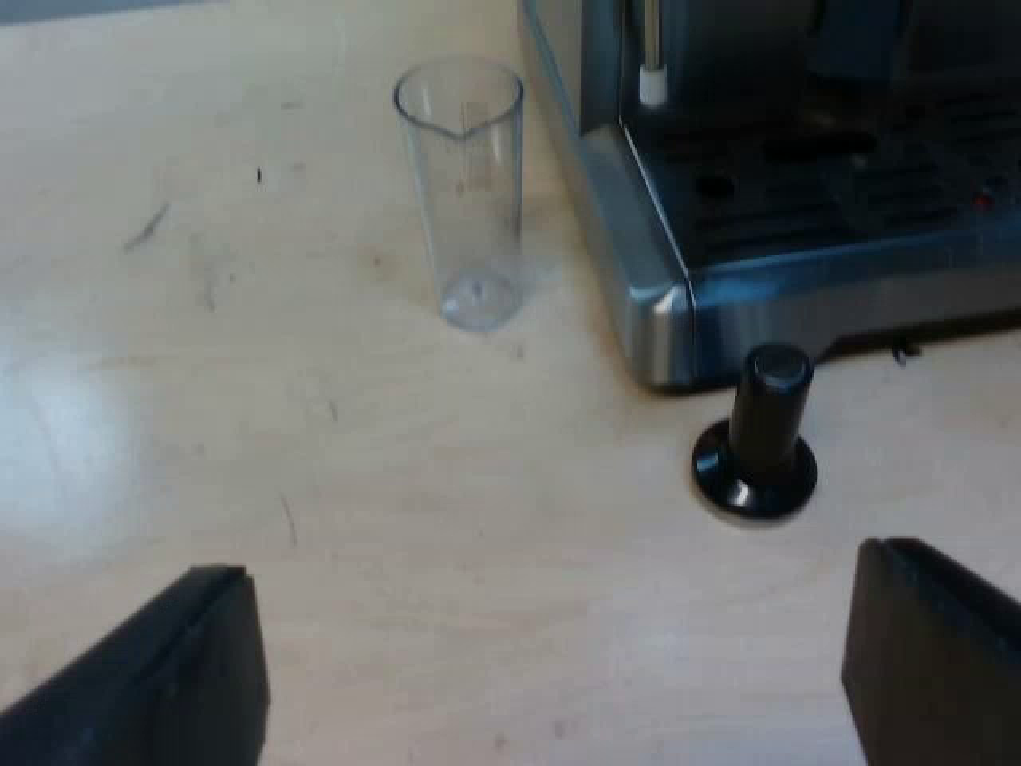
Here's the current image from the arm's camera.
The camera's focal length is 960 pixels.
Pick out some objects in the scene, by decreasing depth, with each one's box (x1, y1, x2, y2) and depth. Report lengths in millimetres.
silver espresso machine: [518, 0, 1021, 391]; 432 mm
clear plastic measuring cup: [394, 56, 525, 332]; 405 mm
black coffee tamper: [692, 345, 817, 523]; 374 mm

